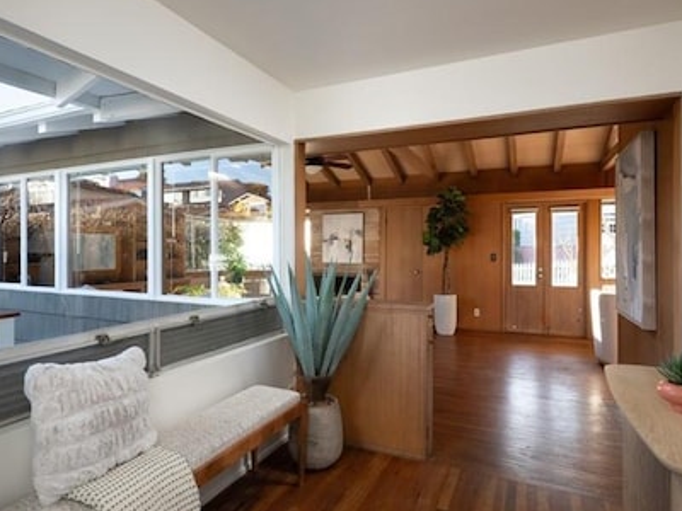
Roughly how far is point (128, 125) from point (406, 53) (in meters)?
2.56

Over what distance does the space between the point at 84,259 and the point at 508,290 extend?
600 cm

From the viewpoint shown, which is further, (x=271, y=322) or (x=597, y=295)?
(x=597, y=295)

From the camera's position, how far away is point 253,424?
2116 mm

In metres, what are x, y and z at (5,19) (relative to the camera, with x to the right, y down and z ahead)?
(-1.13, -0.80, 1.35)

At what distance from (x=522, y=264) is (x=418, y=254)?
163 centimetres

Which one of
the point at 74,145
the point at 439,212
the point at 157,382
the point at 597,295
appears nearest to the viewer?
the point at 157,382

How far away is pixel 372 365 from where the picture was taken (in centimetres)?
298

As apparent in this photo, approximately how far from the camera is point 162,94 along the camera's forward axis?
2034mm

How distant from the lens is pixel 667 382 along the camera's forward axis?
5.59 ft

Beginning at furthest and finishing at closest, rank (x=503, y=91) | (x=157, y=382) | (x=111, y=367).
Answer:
(x=503, y=91), (x=157, y=382), (x=111, y=367)

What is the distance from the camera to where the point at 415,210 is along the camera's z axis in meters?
7.45

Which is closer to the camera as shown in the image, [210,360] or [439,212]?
[210,360]

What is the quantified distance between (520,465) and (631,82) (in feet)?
7.59

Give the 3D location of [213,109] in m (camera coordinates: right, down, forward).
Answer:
(-0.72, -0.81, 2.32)

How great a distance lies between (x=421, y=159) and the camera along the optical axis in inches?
263

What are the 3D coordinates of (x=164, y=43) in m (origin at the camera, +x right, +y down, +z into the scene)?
(-0.86, -1.02, 1.98)

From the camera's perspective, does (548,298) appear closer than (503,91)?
No

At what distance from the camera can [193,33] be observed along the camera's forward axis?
85.3 inches

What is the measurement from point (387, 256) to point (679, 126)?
5458 mm

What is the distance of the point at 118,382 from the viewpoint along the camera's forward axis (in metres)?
1.57

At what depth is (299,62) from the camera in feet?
8.64

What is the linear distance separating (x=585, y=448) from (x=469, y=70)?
8.61ft
